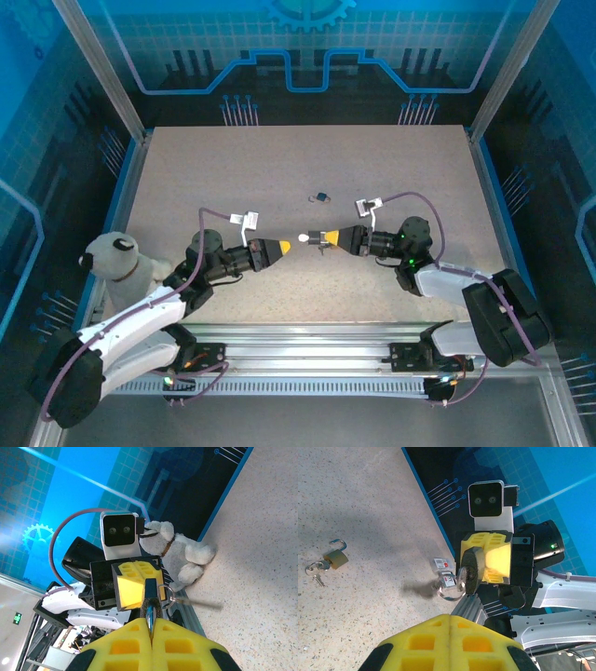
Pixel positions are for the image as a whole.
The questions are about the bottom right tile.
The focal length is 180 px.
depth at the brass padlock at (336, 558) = 26.7 cm
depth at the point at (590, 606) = 32.0 cm
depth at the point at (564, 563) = 65.1 cm
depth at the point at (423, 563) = 49.7 cm
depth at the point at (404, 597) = 37.6 cm
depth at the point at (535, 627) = 39.5 cm
